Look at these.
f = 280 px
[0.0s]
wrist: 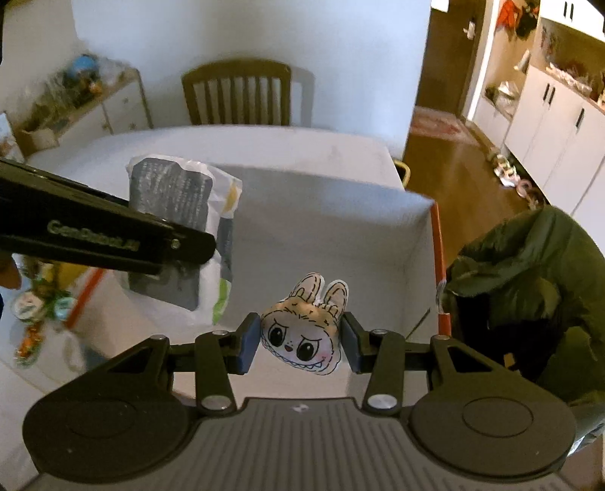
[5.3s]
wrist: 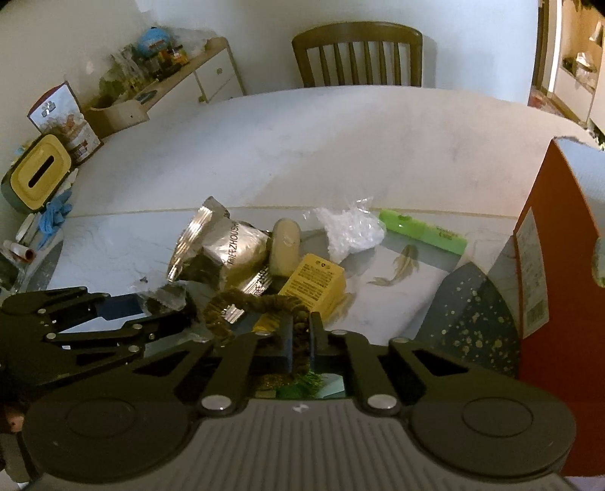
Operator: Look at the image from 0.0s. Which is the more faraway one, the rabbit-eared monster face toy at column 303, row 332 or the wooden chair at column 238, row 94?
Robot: the wooden chair
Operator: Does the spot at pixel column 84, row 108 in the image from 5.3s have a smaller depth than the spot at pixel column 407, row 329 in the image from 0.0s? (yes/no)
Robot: no
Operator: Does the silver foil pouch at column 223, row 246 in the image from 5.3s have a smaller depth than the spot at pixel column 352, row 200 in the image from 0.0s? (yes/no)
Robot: yes
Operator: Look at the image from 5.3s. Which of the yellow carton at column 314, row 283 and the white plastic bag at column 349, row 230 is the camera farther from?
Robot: the white plastic bag
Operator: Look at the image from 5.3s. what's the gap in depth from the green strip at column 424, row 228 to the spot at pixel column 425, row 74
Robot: 646 mm
